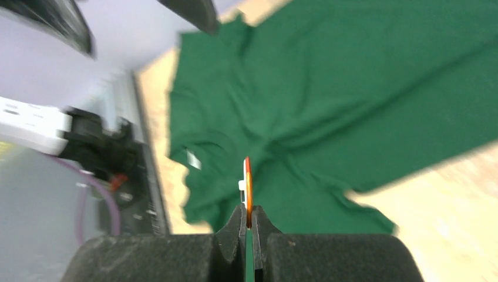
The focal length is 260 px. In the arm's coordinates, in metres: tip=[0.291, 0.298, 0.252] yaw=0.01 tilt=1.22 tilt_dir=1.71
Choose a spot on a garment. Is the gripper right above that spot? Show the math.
Garment: pixel (343, 92)
Spot straight below the gripper: (311, 243)
Error right in the picture: about 0.078 m
Error up in the picture: about 0.228 m
Picture right, in the arm's axes = (cos(yaw), sin(yaw)) = (cos(0.01), sin(0.01)) = (1.000, 0.010)
Picture up, in the arm's axes = (-sin(yaw), cos(yaw)) = (-0.010, 1.000)
Move = error right * picture right + error up * picture up = 0.078 * (1.000, 0.010) + 0.228 * (-0.010, 1.000) = (0.076, 0.229) m
New position = tip + move = (0.291, 0.298) + (0.076, 0.229) = (0.367, 0.527) m
Distance to move = sqrt(0.076^2 + 0.229^2) = 0.241 m
Lined up (within 0.02 m)? 0.241 >= 0.02, so no
